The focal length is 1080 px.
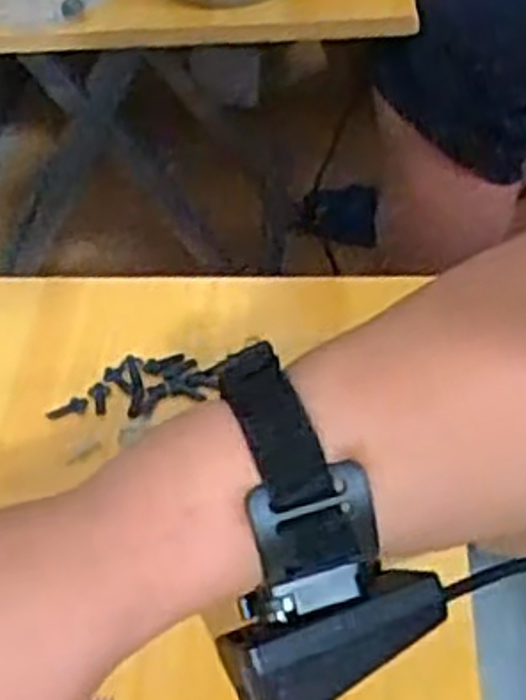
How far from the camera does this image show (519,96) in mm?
827

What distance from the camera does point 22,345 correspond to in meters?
0.522

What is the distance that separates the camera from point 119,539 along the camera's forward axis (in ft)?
1.011

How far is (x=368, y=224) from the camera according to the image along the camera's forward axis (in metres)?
1.445

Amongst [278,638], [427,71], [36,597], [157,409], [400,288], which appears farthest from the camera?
[427,71]

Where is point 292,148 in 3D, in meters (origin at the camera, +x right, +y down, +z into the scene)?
(0.036, -0.252, 1.344)

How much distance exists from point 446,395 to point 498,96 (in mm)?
569

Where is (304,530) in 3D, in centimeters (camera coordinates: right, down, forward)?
(1.1, 5.1, 31.6)

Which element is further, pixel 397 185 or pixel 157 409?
pixel 397 185

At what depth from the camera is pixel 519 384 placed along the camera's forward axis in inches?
12.24

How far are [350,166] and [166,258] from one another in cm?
26.9

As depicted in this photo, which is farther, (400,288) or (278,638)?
(400,288)

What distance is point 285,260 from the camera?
145.1cm

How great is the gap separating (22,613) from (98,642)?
0.023 meters

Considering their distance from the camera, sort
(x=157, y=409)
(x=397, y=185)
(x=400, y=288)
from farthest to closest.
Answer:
(x=397, y=185)
(x=400, y=288)
(x=157, y=409)

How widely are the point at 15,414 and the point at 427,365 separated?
0.236 m

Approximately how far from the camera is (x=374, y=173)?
4.617 feet

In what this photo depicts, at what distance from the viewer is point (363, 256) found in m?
1.468

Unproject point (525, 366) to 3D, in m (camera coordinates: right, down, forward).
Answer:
(0.072, 0.004, 0.311)

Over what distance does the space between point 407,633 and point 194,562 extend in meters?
0.081

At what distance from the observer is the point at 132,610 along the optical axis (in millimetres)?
310

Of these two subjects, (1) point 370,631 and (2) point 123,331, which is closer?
(1) point 370,631

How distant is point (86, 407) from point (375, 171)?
0.976 m
